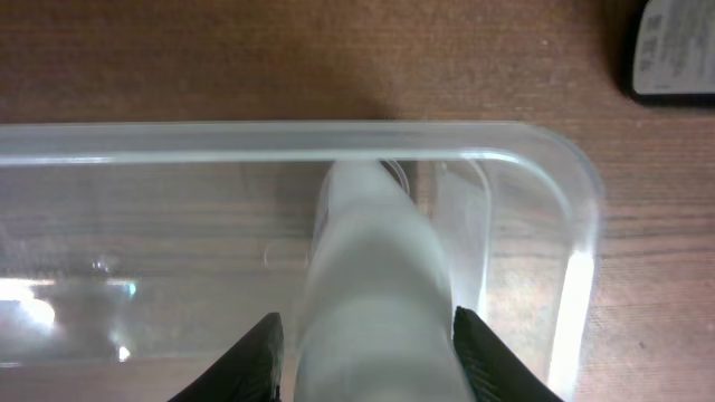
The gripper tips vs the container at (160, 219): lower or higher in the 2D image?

In the 2D image, the gripper tips appear lower than the container at (160, 219).

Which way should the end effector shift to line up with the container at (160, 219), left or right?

Left for the container at (160, 219).

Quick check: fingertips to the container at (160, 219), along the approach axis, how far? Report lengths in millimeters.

Estimated 75 millimeters.

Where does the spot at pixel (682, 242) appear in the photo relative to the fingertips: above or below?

In the photo, the spot at pixel (682, 242) is above the fingertips.

